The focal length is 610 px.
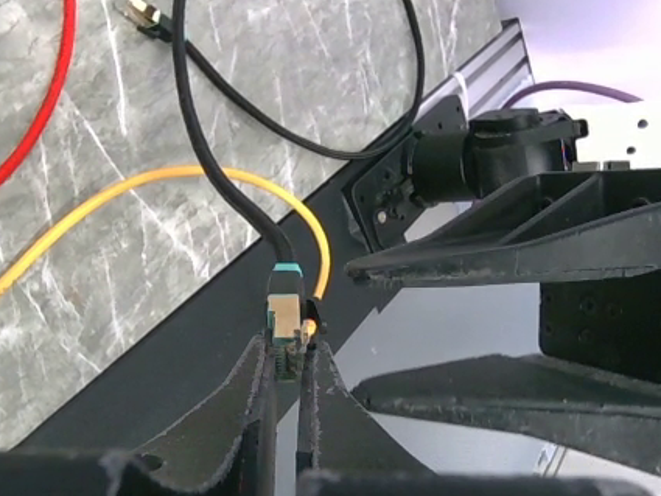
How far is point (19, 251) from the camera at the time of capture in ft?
0.992

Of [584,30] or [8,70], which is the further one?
[584,30]

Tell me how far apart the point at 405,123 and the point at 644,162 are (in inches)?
7.87

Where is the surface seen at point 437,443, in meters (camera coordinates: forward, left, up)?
(0.592, -0.106, -0.194)

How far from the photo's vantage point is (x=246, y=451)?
7.9 centimetres

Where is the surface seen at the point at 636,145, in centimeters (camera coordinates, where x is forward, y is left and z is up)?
(43.4, -21.6, 7.2)

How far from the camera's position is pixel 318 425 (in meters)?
0.089

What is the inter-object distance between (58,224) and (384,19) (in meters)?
0.346

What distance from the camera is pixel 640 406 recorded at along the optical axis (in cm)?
14.2

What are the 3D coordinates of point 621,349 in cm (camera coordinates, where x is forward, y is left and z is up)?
(17.8, -8.6, -3.0)

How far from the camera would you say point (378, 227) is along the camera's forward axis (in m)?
0.508

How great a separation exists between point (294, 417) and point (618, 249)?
0.285 feet

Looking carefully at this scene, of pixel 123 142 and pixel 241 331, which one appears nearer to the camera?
pixel 123 142

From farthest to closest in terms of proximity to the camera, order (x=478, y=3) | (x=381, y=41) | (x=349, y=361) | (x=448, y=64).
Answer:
1. (x=478, y=3)
2. (x=448, y=64)
3. (x=381, y=41)
4. (x=349, y=361)

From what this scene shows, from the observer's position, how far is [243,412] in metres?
0.093

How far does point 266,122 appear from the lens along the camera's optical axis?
42.3 centimetres

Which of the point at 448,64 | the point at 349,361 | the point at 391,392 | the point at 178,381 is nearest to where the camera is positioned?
the point at 391,392

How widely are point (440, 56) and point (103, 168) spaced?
1.253 feet

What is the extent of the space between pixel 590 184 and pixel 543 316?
1.97 inches

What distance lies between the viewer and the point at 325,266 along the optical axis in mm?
395

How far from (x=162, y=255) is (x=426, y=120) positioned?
0.302 m

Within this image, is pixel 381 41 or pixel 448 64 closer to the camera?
pixel 381 41

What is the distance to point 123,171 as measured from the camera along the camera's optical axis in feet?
1.140
